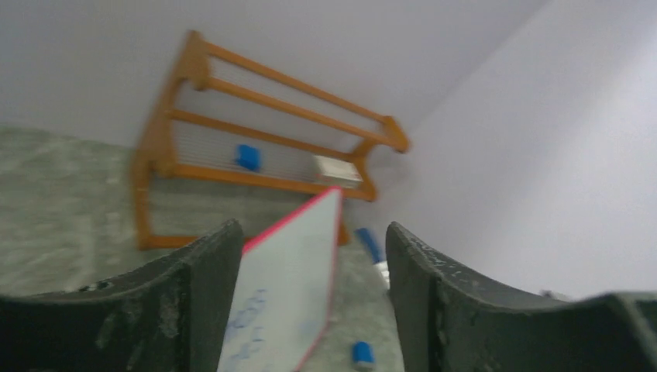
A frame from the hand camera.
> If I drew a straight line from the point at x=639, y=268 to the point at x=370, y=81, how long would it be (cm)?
59.2 centimetres
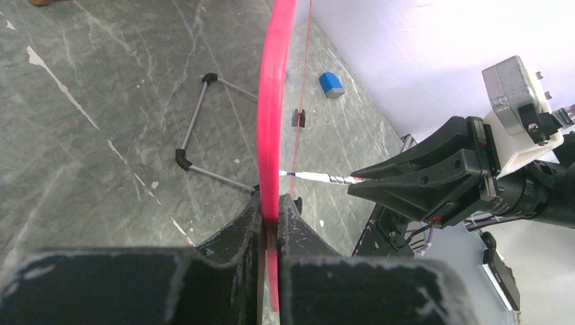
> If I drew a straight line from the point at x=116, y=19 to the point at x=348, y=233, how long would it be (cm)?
43.7 centimetres
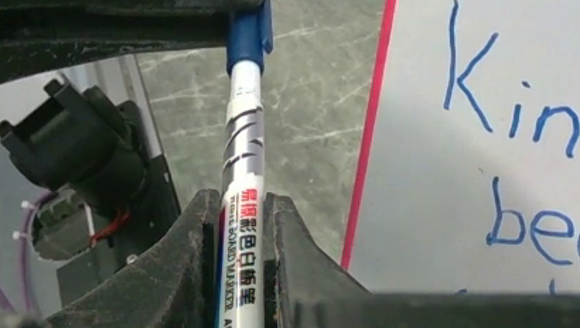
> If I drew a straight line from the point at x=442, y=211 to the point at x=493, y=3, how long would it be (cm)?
11.1 centimetres
